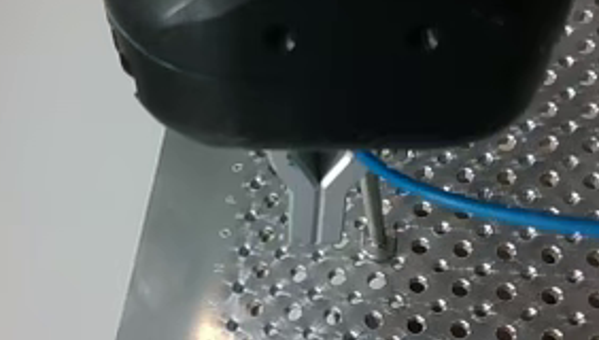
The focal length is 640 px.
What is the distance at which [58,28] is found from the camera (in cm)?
130.7

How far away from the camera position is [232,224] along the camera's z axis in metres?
0.350

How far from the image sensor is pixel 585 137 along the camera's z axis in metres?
0.339

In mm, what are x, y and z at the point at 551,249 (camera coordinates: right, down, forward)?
(121, 38, 318)

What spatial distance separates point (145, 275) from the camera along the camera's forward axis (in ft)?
1.132

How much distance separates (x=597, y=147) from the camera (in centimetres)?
33.6

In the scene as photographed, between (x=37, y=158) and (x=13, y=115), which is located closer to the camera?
(x=37, y=158)

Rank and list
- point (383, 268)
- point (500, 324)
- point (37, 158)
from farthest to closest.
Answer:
point (37, 158), point (383, 268), point (500, 324)

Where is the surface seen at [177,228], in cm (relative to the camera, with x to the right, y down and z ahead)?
(-6.8, 3.2, 35.4)

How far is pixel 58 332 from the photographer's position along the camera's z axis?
733 millimetres

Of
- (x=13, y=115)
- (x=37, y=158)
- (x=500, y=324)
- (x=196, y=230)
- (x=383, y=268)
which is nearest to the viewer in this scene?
(x=500, y=324)

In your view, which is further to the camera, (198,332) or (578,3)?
(578,3)

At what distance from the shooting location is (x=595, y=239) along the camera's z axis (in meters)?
0.315

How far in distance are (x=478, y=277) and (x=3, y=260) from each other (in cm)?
85.8

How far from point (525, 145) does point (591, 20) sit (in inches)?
3.43

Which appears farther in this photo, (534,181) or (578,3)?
(578,3)

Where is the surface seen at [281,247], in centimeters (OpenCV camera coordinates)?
(-1.0, 4.1, 34.0)

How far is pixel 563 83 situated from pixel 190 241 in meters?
0.217

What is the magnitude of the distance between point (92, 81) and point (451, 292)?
1010 millimetres

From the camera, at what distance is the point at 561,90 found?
13.86 inches

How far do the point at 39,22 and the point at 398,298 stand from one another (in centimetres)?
122.7

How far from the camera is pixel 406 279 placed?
1.055ft

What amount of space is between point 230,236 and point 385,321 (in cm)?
9.3
